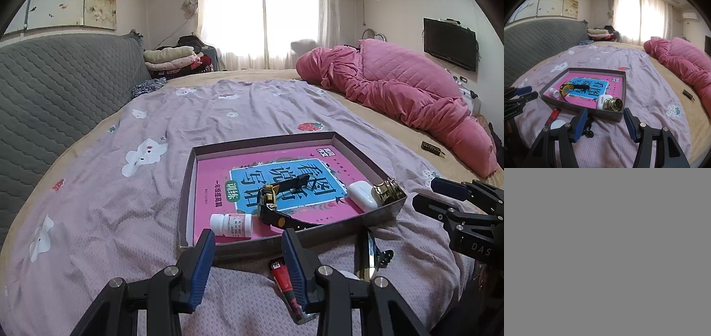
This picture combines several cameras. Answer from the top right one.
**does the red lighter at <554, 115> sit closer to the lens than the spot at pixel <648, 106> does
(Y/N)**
Y

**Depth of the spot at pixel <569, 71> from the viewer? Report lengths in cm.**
About 40.4 cm from the camera.

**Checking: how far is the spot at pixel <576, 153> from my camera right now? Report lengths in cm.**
I'd estimate 12.1 cm.

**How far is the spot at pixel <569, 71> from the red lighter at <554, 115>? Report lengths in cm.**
Straight line: 27.5 cm.

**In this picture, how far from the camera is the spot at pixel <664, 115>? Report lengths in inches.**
Roughly 7.9 in.

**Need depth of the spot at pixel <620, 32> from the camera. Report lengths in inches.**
88.0 in or so.

